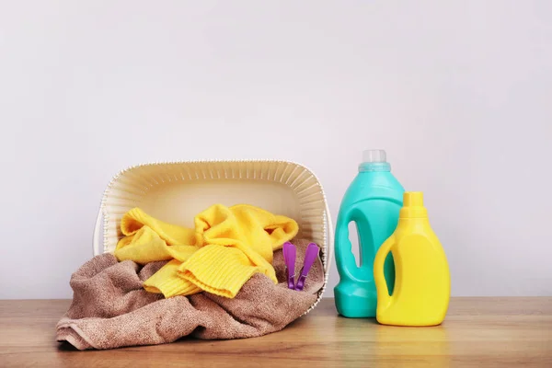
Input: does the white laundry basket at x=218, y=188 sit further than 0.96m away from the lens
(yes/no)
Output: Yes.
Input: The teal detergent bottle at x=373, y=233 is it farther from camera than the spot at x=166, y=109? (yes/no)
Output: No.
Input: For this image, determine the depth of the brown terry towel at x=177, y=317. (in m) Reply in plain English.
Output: Close to 1.48m.
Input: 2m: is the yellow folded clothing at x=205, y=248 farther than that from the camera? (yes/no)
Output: No.
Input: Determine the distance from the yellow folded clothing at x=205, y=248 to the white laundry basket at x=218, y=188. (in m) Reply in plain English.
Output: Somewhere around 0.29m.
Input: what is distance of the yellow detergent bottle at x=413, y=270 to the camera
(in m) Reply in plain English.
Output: It's about 1.59m away.
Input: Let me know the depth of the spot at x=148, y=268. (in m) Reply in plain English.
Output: The camera is 1.63m from the spot at x=148, y=268.
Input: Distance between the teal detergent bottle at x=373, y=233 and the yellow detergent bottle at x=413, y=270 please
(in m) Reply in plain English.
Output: That's roughly 0.12m.
